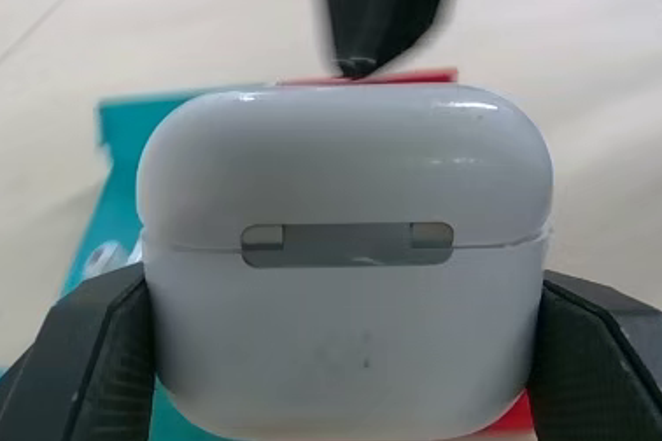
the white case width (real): 5.1 centimeters
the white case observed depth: 8.5 centimeters
